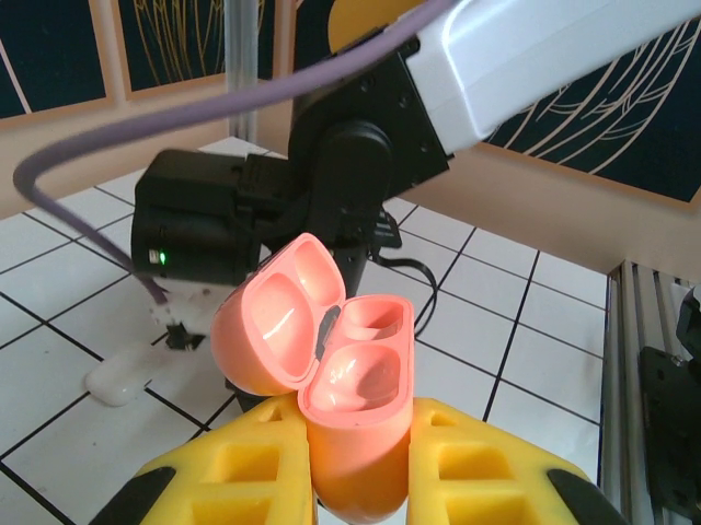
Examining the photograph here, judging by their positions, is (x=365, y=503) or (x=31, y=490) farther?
(x=31, y=490)

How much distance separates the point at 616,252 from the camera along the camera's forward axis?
667mm

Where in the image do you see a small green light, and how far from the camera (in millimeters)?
(161, 257), 220 millimeters

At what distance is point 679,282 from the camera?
0.636m

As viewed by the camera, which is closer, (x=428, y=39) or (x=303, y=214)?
(x=428, y=39)

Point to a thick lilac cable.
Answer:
(262, 102)

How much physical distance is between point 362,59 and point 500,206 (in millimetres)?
612

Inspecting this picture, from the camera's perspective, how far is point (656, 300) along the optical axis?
589 millimetres

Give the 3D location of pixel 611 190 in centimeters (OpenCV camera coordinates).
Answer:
(38.8, -10.9, 63.2)

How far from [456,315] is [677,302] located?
33.9 centimetres

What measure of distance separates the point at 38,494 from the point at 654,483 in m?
0.471

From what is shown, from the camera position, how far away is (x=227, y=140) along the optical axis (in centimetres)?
82.4

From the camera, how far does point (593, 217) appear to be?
2.163 ft

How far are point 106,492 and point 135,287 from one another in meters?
0.225

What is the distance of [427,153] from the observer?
7.54 inches

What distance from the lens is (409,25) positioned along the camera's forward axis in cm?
16.6

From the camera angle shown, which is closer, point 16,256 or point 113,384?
point 113,384

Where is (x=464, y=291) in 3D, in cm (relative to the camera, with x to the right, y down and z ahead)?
(14.7, 3.3, 54.6)

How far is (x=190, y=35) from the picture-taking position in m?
0.697
